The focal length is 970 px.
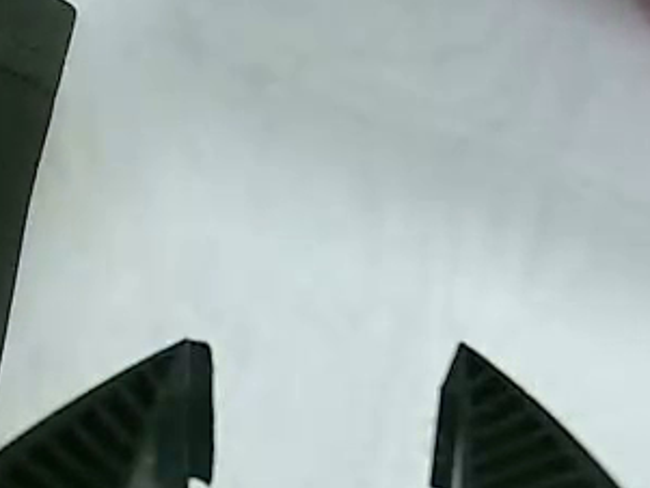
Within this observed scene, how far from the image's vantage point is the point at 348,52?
8.42 inches

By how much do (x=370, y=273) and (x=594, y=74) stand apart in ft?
0.24

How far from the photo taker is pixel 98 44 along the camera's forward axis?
19.8cm

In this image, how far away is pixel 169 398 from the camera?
0.398 ft

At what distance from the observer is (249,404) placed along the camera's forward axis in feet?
0.66

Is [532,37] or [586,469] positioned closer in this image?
[586,469]

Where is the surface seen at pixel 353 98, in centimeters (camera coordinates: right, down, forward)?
(0.6, -3.2, 21.3)

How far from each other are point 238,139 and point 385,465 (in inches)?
3.00

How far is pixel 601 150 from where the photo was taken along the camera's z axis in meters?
0.23

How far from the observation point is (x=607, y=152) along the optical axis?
230mm

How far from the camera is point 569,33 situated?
0.754 feet

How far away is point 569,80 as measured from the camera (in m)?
0.23

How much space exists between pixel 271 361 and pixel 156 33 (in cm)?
7.3

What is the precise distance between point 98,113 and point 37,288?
0.04m

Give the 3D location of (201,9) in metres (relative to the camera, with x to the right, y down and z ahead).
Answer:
(-0.026, -0.050, 0.205)

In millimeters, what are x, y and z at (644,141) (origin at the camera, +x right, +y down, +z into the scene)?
(75, -24, 234)

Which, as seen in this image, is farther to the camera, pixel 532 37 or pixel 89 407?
pixel 532 37

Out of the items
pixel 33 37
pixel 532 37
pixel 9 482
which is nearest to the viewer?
pixel 9 482

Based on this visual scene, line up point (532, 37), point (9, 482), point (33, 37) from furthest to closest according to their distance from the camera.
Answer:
point (532, 37) > point (33, 37) > point (9, 482)

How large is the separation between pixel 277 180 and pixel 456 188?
4.1cm

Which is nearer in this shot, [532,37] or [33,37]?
[33,37]

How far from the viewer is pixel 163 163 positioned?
20.0 centimetres

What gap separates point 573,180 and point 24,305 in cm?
12.5
